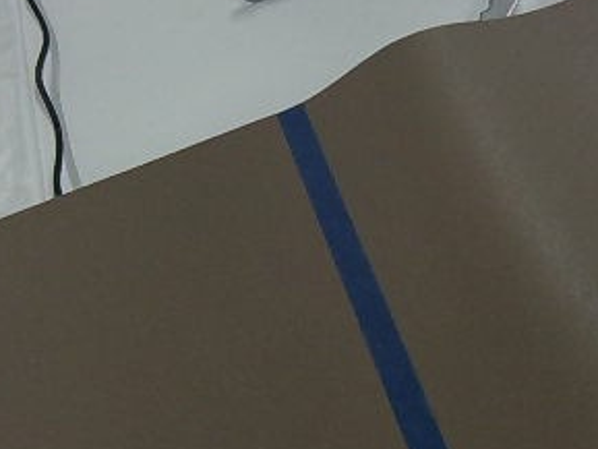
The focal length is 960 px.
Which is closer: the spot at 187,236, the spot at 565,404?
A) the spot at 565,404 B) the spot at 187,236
A
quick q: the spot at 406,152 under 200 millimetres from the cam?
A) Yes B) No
B
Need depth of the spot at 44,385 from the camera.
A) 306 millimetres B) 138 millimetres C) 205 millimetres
A
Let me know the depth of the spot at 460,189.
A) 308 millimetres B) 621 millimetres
A
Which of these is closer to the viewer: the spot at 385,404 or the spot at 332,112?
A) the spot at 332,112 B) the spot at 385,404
B
